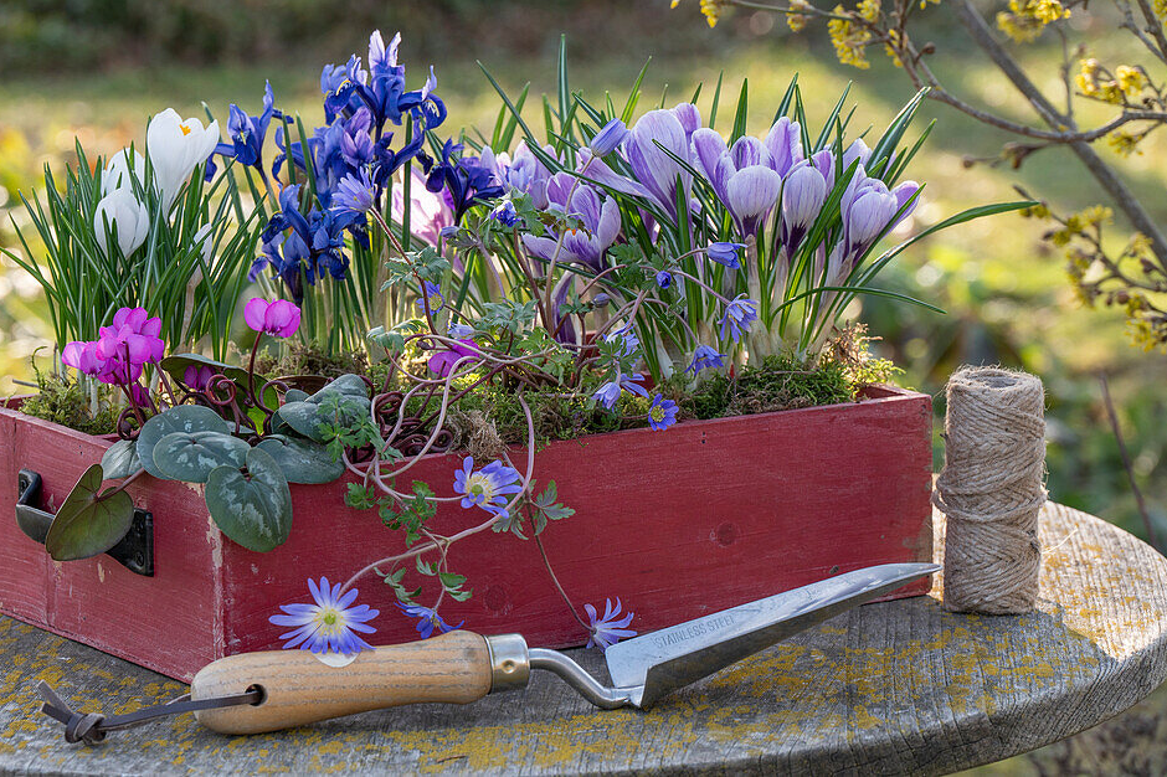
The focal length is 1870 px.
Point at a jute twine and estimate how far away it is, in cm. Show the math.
Location: (991, 489)
Endpoints: (991, 612), (995, 369)
Size in the image = sqrt((995 - 991)^2 + (612 - 369)^2) = 243 px
Real size ≈ 10.8 cm
Depth = focal length * real size / size in the image = 1870 * 10.8 / 243 = 83.1 cm
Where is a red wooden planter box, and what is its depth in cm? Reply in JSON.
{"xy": [613, 539], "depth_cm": 82.4}
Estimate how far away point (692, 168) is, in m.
0.82
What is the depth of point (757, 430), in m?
0.84
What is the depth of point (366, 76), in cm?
86.1
